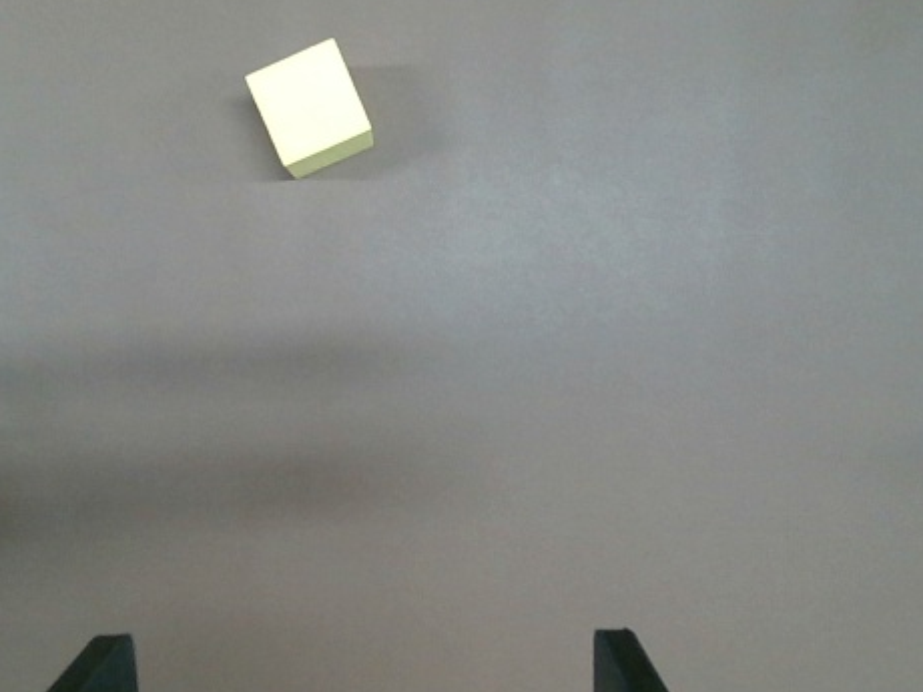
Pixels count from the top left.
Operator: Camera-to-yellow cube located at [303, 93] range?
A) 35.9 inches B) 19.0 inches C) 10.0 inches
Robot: B)
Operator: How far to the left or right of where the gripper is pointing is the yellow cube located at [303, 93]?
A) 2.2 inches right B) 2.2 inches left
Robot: B)
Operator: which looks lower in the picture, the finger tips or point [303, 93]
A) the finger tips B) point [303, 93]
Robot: A)
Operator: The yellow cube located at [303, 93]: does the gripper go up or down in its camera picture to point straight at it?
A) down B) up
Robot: B)
